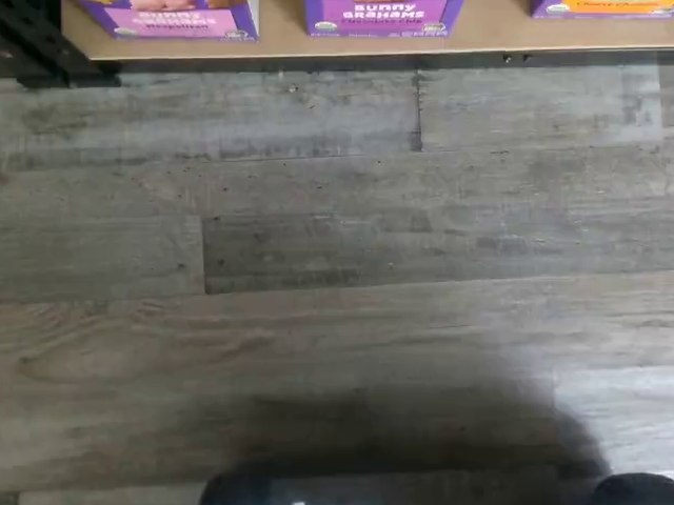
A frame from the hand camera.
**What distance separates the surface at (468,125) from the camera?**
About 690 mm.

**So how far away from us is the surface at (319,275) in this picture?**
Its depth is about 678 mm.

**what depth is the surface at (289,473) at**
Estimated at 670 mm.

